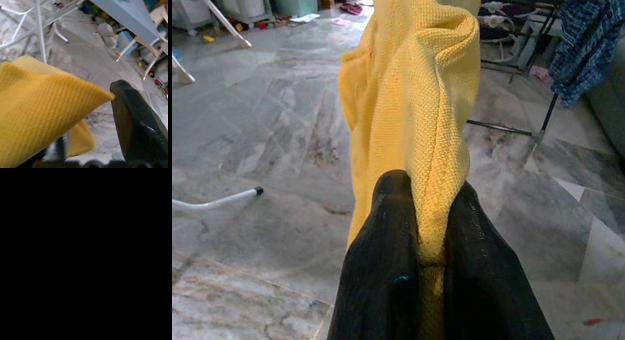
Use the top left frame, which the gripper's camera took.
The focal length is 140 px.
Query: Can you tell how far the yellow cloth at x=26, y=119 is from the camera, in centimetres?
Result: 6.9 centimetres
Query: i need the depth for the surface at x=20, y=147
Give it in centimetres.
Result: 6.5 centimetres
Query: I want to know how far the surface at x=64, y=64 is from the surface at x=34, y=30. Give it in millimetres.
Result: 434 millimetres
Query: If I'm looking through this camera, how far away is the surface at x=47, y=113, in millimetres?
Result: 69 millimetres
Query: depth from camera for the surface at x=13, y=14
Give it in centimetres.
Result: 108.0 centimetres
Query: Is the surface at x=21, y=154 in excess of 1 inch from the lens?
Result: Yes
